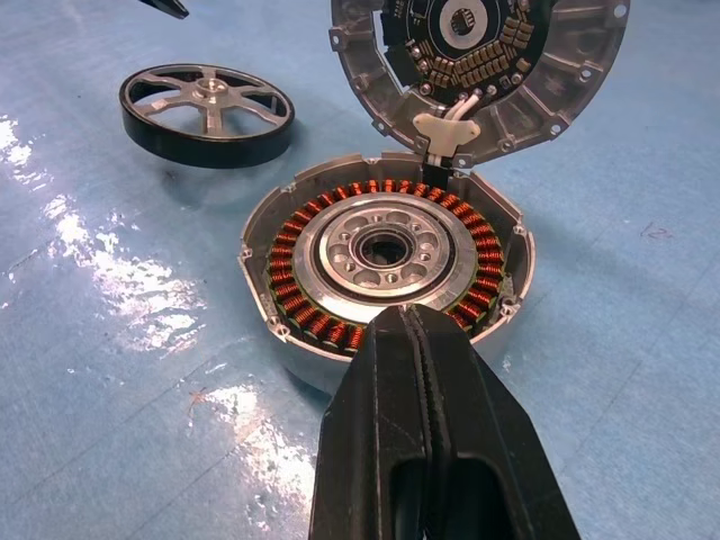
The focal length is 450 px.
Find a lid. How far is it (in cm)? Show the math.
Location: (474, 81)
Edges: (350, 83), (601, 83)
Size in pixels = 601 - 350 = 251 px
Real size ~ 8.6 cm
Depth = focal length * real size / size in pixels = 450 * 8.6 / 251 = 15.4 cm
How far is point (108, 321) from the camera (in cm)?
17.7
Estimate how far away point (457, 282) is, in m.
0.14
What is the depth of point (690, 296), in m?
0.17
